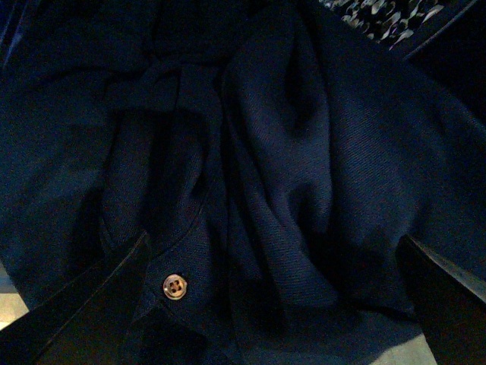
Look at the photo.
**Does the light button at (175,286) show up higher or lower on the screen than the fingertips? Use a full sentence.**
The light button at (175,286) is lower in the picture.

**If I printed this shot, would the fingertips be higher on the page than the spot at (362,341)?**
Yes.

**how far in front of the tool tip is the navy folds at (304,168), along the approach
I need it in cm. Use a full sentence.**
The approach depth from the fingertips to the navy folds at (304,168) is about 2.1 centimetres.

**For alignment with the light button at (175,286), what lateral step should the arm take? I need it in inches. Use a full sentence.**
Lining my fingers up with the light button at (175,286) takes a sideways move of 1.4 inches left.

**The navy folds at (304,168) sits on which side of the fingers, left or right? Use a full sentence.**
Aligning the TCP with the navy folds at (304,168) requires a shift to the right.

